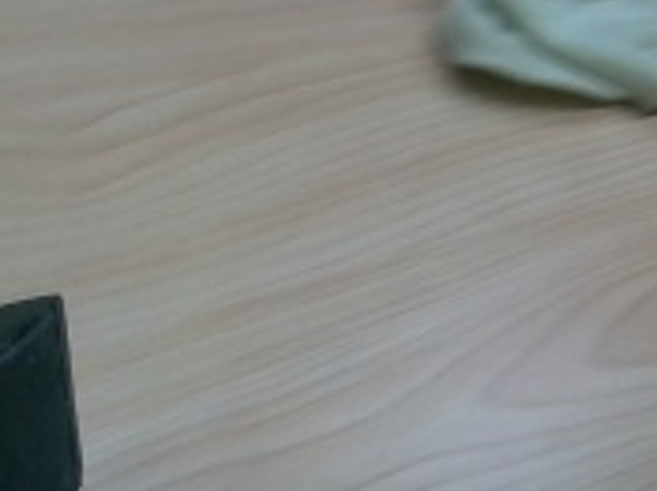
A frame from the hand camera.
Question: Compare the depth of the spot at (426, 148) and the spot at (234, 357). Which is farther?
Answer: The spot at (426, 148)

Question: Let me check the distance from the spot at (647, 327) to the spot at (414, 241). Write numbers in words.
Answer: Six centimetres

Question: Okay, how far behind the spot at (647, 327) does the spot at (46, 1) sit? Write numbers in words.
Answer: Eight centimetres

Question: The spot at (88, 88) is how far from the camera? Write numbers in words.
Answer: Twenty-three centimetres

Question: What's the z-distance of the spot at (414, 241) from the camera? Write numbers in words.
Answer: Twenty centimetres

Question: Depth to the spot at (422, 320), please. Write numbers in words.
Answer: Eighteen centimetres

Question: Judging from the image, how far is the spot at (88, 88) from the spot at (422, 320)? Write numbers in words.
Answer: Twelve centimetres

